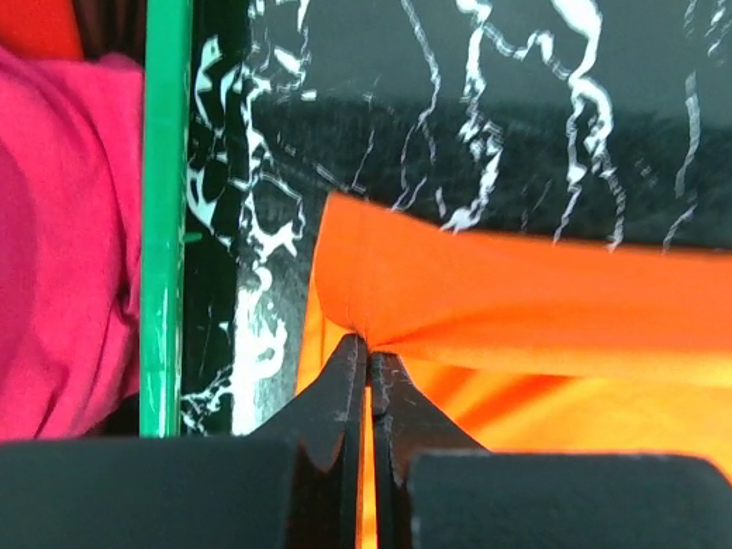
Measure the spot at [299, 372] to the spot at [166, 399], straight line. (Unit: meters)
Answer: The spot at [299, 372] and the spot at [166, 399] are 0.071 m apart.
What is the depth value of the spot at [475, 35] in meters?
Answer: From the look of it, the spot at [475, 35] is 0.239 m from the camera.
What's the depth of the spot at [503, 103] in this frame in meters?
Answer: From the viewpoint of this photo, the spot at [503, 103] is 0.243 m away.
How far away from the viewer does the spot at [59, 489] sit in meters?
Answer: Looking through the camera, the spot at [59, 489] is about 0.033 m away.
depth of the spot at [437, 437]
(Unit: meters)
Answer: The z-distance from the camera to the spot at [437, 437] is 0.081 m.
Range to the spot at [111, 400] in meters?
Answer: The camera is separated from the spot at [111, 400] by 0.210 m.
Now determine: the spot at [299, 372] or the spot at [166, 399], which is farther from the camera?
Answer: For the spot at [299, 372] versus the spot at [166, 399], the deeper object is the spot at [299, 372].
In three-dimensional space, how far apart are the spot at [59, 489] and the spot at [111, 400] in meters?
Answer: The segment joining the spot at [59, 489] and the spot at [111, 400] has a length of 0.197 m.
